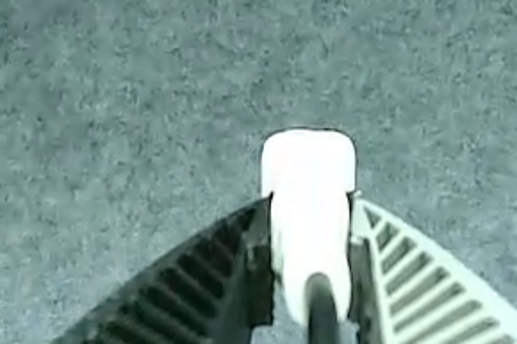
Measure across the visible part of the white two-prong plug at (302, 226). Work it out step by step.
Physical size ≈ 1.2 cm
Opposite edges: (271, 226), (348, 226)
Size in pixels = 348 - 271 = 77 px
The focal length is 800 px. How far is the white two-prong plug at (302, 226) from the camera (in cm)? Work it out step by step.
Distance = focal length * physical size / size in pixels = 800 * 1.2 / 77 = 12.5 cm
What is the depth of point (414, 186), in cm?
26.2
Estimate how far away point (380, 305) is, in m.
0.103
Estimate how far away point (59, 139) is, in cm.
26.8
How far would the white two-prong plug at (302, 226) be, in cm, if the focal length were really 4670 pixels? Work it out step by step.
Distance = focal length * physical size / size in pixels = 4670 * 1.2 / 77 = 72.8 cm
